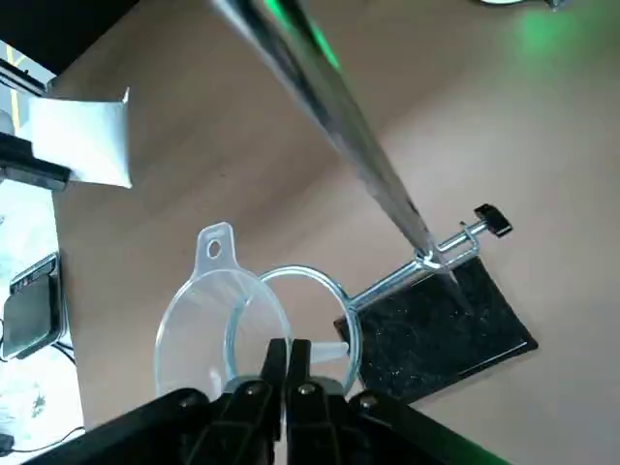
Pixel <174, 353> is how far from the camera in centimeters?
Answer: It's roughly 18.2cm from the lens.
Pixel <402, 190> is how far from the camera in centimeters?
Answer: It's roughly 10.2cm from the lens.
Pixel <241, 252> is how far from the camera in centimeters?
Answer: It's roughly 62.2cm from the lens.
